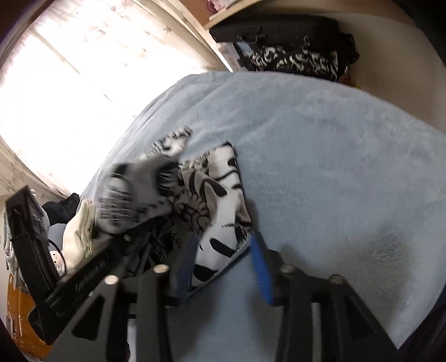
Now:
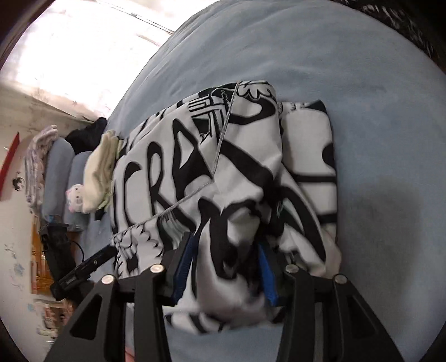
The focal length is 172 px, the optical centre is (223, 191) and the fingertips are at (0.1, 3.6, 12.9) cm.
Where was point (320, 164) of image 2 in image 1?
[228, 170]
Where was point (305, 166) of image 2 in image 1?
[219, 172]
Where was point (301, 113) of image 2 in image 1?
[217, 149]
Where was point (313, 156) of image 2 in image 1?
[223, 166]
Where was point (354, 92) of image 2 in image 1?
[249, 130]
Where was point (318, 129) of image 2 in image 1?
[225, 153]
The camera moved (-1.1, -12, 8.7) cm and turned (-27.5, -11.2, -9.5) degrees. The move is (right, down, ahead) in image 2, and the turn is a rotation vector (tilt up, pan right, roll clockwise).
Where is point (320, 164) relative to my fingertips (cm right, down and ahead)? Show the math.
Same point in image 1: (228, 170)
Lens distortion: noticeable, but triangulation still works here
Corrected for the turn = (228, 170) rotated by (27.5, 11.2, 9.5) degrees = (280, 76)
Shift in y = 76 - 164 = -88 px
Pixels from centre = 76 - 191 = -115 px
Depth = (focal length × move down - pixels from centre × move ahead) / shift = (172 × (-12) - (-115) × 8.7) / (-88) = (-2064 - (-1000.5)) / (-88) = -1063.5 / (-88) = 12.1 cm
Right of the camera ≈ 7.8 cm
Down from the camera ≈ -2.1 cm
Offset = (right, down, depth) - fingertips = (7.8, -2.1, 12.1) - (0.1, 3.6, 12.9) = (7.7, -5.7, -0.8) cm
If I closed now, would that point be between the fingertips? no
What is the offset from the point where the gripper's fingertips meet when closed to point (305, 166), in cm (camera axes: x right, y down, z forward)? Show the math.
Same point in image 1: (219, 172)
Lens distortion: small
Corrected for the turn = (219, 172) rotated by (27.5, 11.2, 9.5) degrees = (268, 77)
Shift in y = 77 - 166 = -89 px
Pixels from centre = 77 - 191 = -114 px
Depth = (focal length × move down - pixels from centre × move ahead) / shift = (172 × (-12) - (-114) × 8.7) / (-89) = (-2064 - (-991.8)) / (-89) = -1072.2 / (-89) = 12.0 cm
Right of the camera ≈ 6.2 cm
Down from the camera ≈ -1.9 cm
Offset = (right, down, depth) - fingertips = (6.2, -1.9, 12.0) - (0.1, 3.6, 12.9) = (6.1, -5.5, -0.9) cm
If I closed now, would that point be between the fingertips? no
